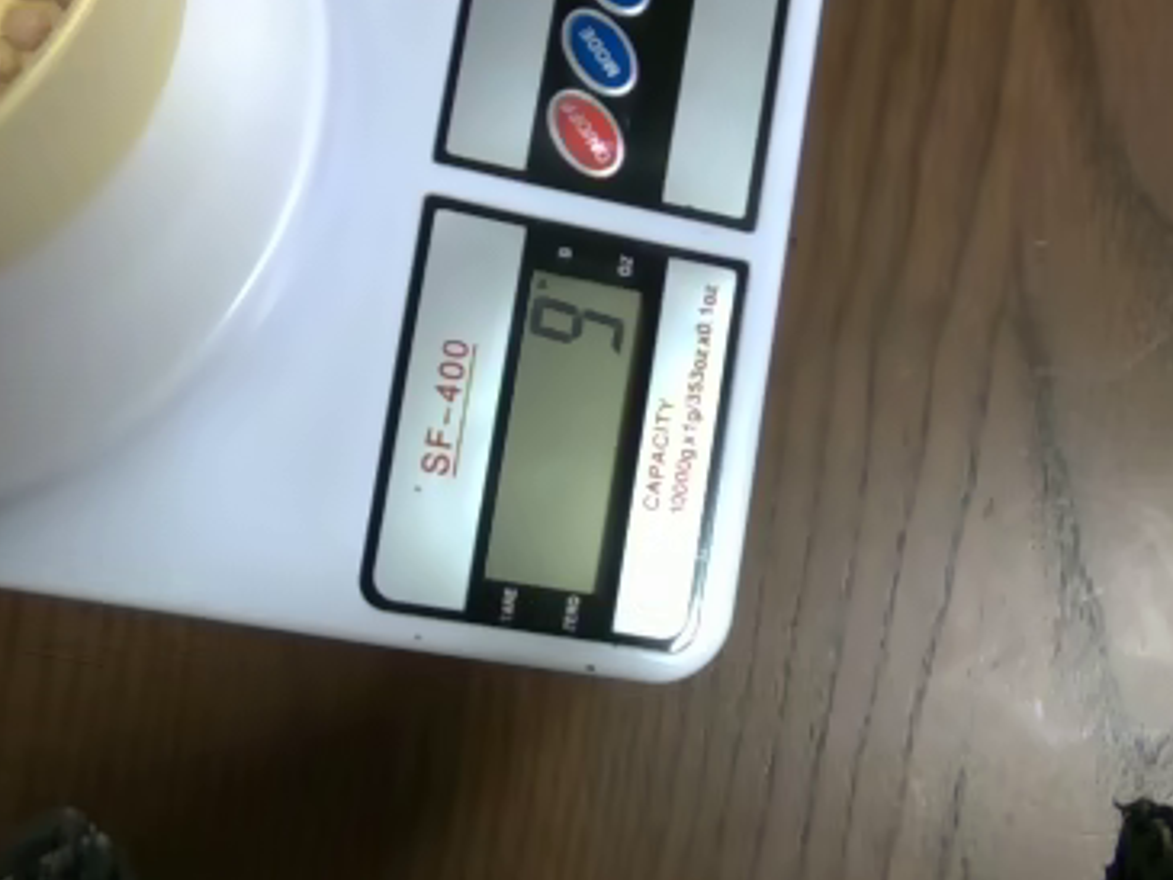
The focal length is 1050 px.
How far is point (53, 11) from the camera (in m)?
0.15
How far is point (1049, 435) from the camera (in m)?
0.20
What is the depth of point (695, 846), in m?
0.19
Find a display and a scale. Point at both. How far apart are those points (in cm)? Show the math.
Display: pixel (573, 415), depth ≈ 17.4 cm
Scale: pixel (171, 351), depth ≈ 15.8 cm
Offset across the image ≈ 6.1 cm
Depth offset = 17.4 - 15.8 = 1.6 cm
Distance = √(offset across the image² + depth offset²) = √(6.1² + 1.6²) = 6.3 cm
